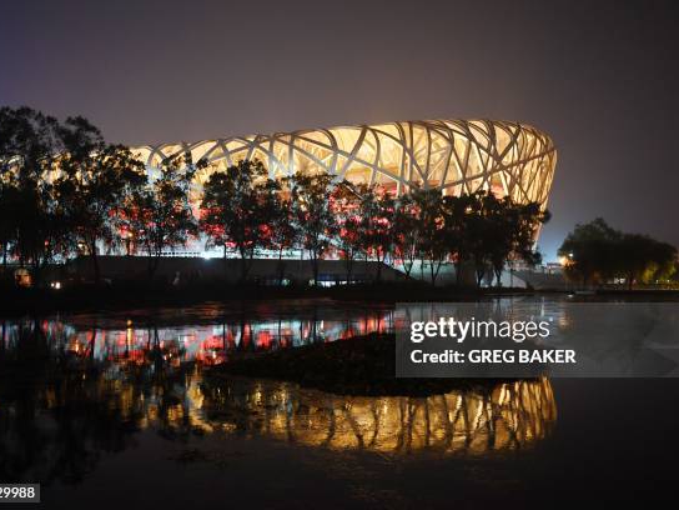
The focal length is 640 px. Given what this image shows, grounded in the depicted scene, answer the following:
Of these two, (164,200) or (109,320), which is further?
(164,200)

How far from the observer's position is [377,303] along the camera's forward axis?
37.6 metres

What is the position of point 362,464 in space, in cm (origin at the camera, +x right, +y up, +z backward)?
(22, -198, -607)

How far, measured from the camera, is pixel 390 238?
53.1 metres

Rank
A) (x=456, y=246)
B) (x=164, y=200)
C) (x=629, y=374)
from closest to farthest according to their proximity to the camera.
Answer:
(x=629, y=374) < (x=164, y=200) < (x=456, y=246)

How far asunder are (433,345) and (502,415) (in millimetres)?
5986

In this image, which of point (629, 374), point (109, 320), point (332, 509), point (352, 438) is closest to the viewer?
point (332, 509)

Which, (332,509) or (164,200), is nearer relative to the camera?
(332,509)

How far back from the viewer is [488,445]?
22.2ft

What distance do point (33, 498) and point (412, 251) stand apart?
54466 mm

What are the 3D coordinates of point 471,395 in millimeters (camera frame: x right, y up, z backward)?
(1930, -2059, -9453)

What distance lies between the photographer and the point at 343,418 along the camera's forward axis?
7.92 meters

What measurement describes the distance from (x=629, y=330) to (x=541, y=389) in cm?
1193

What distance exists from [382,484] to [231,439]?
2090 mm

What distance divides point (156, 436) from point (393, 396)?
3600 mm

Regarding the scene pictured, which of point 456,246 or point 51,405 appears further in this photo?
point 456,246

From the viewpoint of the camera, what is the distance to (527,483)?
5591 mm

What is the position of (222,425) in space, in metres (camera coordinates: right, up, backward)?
(-1.37, -2.00, -7.50)

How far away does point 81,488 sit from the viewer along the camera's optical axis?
5.41 meters

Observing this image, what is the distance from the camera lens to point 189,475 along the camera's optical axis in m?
5.71

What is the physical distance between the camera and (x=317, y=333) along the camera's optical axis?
18.6 metres

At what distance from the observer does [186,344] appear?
1556cm

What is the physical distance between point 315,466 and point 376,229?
47.3 metres
